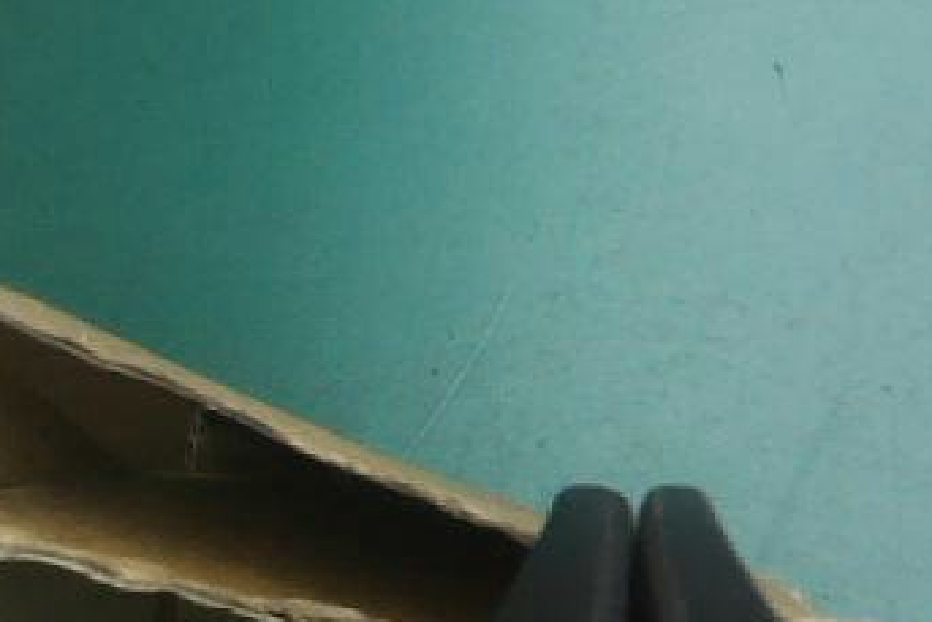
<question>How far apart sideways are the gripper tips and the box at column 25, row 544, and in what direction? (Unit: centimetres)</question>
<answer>5.7 centimetres left</answer>
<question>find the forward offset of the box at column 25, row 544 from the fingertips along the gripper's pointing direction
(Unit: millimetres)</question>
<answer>6 millimetres</answer>
